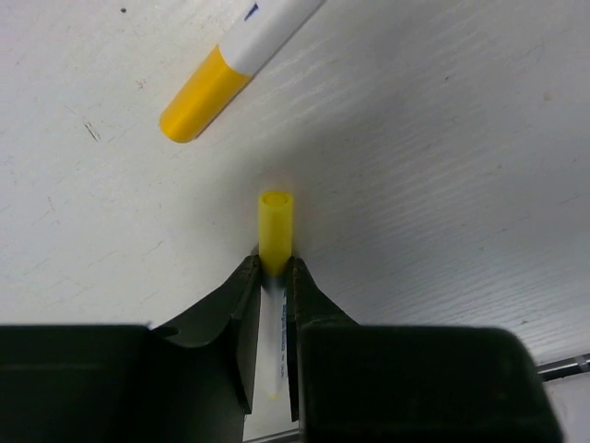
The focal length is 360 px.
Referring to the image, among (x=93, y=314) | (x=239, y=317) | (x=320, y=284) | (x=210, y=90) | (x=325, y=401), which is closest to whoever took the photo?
(x=325, y=401)

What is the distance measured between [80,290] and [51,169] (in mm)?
64

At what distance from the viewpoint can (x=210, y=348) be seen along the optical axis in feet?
0.18

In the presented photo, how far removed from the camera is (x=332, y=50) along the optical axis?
4.02 inches

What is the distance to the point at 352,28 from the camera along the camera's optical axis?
0.10 m

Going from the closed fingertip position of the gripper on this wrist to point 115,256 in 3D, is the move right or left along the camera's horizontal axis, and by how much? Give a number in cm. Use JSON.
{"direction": "left", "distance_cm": 6.8}

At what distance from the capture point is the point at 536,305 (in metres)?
0.15

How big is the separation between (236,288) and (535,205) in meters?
0.11

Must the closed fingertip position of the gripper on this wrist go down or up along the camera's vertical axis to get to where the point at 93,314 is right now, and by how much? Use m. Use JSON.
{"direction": "down", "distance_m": 0.027}

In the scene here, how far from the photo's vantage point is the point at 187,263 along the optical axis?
15.3cm

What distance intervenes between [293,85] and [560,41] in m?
0.07

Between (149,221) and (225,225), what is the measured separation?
3.0 centimetres

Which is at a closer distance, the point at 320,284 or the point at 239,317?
the point at 239,317

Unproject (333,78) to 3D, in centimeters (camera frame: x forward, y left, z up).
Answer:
(10.6, -1.3, 4.3)

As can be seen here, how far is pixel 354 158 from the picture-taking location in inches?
4.73

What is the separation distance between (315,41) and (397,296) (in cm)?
10.5

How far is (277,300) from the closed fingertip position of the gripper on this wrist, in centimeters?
1.5

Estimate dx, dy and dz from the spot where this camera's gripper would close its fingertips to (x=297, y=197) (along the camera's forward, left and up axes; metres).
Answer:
(-0.019, -0.009, 0.026)

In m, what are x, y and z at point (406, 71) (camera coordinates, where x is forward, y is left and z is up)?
(0.104, -0.034, 0.044)

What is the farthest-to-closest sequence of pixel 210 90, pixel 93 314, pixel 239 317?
pixel 93 314 > pixel 210 90 > pixel 239 317

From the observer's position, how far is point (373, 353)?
0.03 metres

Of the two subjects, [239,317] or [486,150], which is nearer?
[239,317]

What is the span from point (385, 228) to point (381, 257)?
0.56 inches

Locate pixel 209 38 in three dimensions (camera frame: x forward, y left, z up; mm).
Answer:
(103, 22, 54)

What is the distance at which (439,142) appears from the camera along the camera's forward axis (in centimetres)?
11.5

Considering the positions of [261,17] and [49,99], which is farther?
[49,99]

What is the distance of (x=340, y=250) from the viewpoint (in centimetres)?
14.3
